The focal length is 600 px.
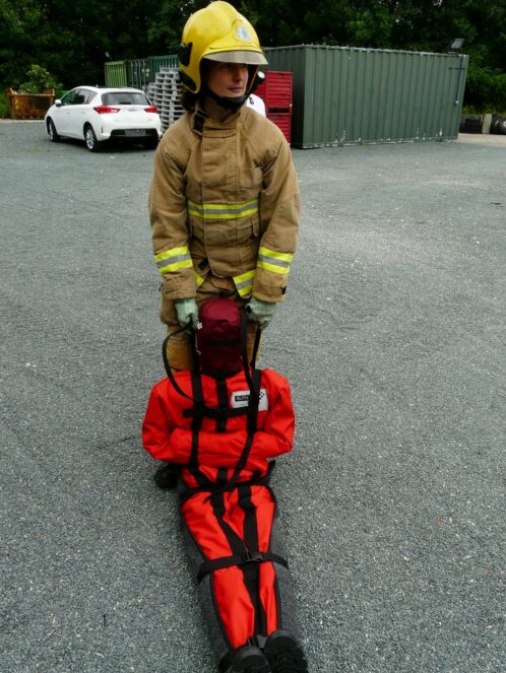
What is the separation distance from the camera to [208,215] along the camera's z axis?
2601mm

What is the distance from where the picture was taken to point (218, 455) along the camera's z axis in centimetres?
272

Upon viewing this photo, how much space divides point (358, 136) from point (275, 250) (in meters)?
17.1

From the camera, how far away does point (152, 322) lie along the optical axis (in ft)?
15.6

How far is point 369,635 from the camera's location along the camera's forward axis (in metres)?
2.15

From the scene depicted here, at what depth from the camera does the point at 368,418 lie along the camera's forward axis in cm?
351

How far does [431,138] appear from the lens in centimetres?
2004

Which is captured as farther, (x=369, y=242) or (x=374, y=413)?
(x=369, y=242)

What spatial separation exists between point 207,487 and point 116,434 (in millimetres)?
872

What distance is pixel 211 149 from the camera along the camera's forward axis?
2.49m

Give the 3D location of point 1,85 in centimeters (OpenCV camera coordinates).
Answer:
(-1337, -1334, 3208)

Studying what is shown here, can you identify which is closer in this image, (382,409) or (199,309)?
(199,309)

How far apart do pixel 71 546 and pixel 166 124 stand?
16046 mm

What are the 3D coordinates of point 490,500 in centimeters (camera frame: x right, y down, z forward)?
(112, 78, 285)

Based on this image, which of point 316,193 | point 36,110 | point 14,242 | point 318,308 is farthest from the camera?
point 36,110

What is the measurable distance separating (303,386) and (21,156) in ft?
39.5

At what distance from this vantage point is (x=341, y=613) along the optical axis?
224 centimetres

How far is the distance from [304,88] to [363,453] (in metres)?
15.7

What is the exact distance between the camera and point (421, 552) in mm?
2530

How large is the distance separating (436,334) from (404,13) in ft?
96.3

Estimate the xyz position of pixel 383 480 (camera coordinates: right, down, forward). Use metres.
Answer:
(0.65, 0.71, 2.98)

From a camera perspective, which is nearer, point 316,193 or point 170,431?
point 170,431

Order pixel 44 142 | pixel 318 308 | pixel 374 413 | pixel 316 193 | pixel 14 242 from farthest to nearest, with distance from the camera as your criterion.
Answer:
pixel 44 142 > pixel 316 193 > pixel 14 242 > pixel 318 308 > pixel 374 413
